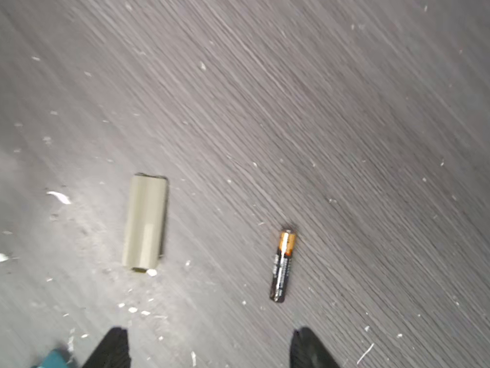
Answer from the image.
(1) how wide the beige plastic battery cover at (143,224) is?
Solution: roughly 2.6 cm
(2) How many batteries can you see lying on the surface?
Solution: One
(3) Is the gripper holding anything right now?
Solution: No, nothing is held between the gripper's fingers.
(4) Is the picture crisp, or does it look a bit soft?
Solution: A bit soft
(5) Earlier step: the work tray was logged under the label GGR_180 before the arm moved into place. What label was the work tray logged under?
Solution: GGR_180
